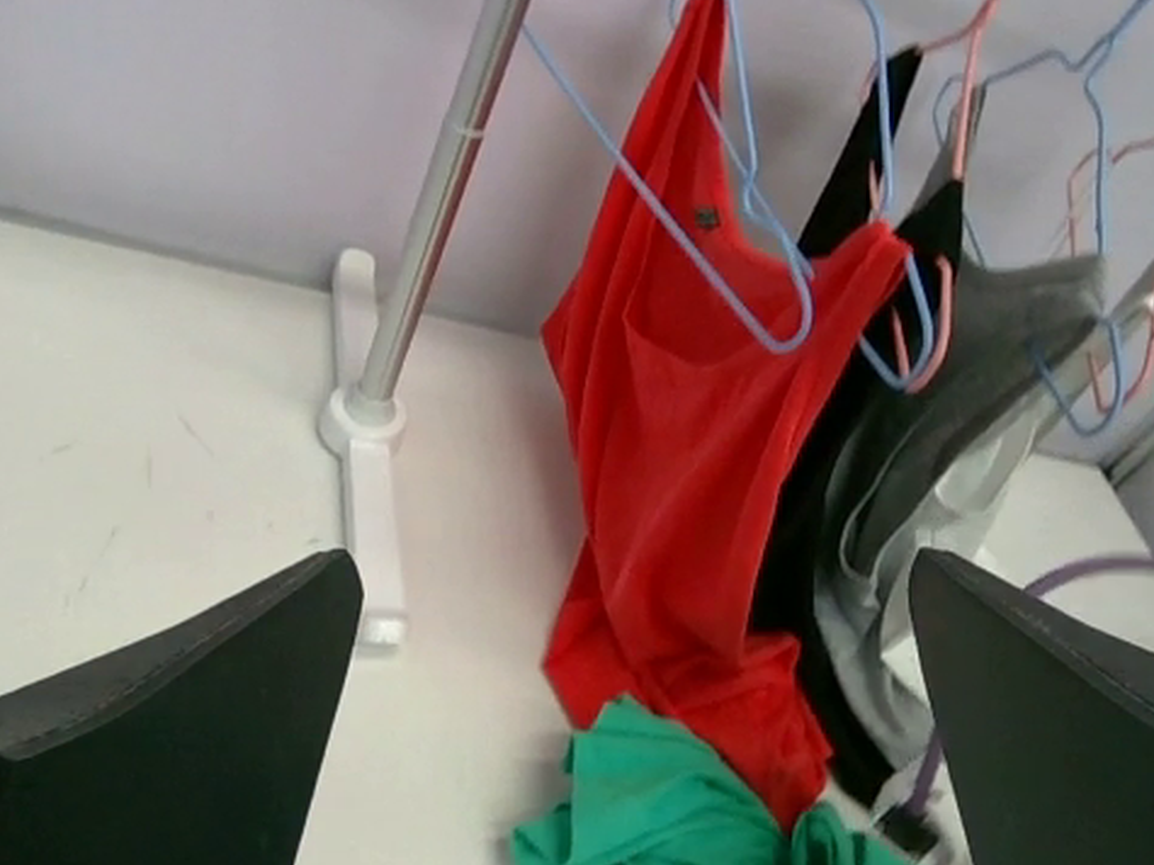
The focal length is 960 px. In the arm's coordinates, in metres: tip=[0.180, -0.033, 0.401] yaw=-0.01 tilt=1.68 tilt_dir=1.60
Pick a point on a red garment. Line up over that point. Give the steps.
Red garment: pixel (693, 419)
Spot straight below the gripper: below the picture
Gap right in the picture ≈ 0.119 m
Gap up in the picture ≈ 0.313 m
Picture right, in the arm's axes = (cos(yaw), sin(yaw)) = (cos(-0.01), sin(-0.01)) = (1.000, -0.010)
Picture up, in the arm's axes = (-sin(yaw), cos(yaw)) = (0.010, 1.000)
Move = gap right · picture right + gap up · picture up = 0.119 · (1.000, -0.010) + 0.313 · (0.010, 1.000) = (0.122, 0.312) m
Target = tip + move = (0.180, -0.033) + (0.122, 0.312) = (0.302, 0.279) m
Length of the move = √(0.122² + 0.312²) = 0.335 m
Already lined up (within 0.02 m)? 0.335 ≥ 0.02, so no
